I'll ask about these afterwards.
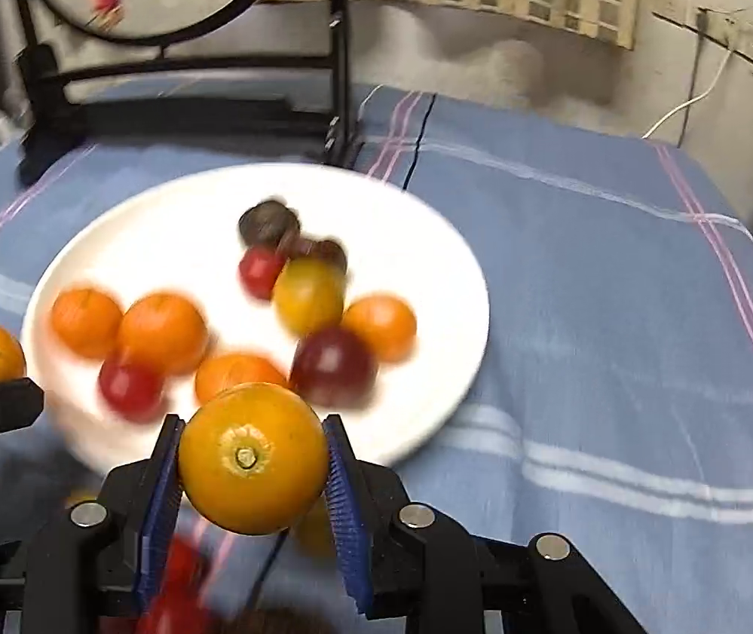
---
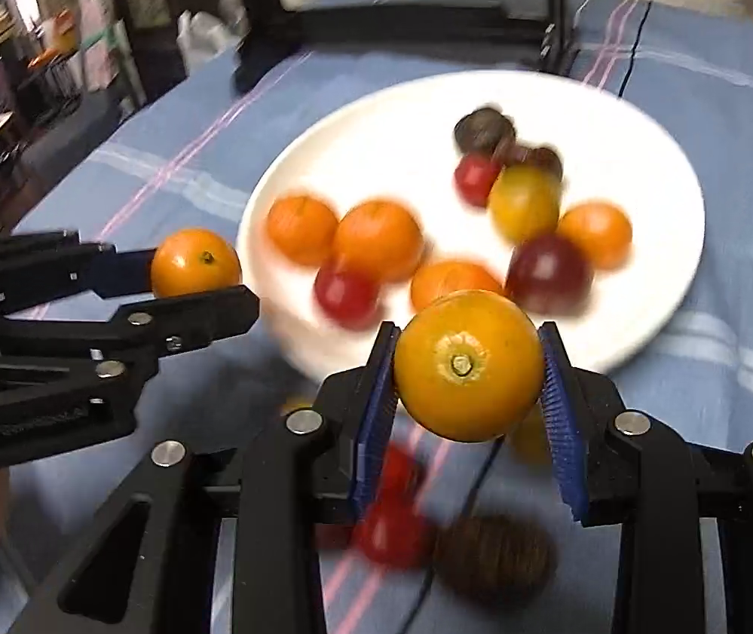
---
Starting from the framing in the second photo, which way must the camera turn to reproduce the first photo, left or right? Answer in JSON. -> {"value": "right"}
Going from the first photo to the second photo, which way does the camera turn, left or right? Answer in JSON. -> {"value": "left"}
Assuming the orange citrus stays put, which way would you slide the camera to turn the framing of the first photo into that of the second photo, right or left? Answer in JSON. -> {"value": "left"}
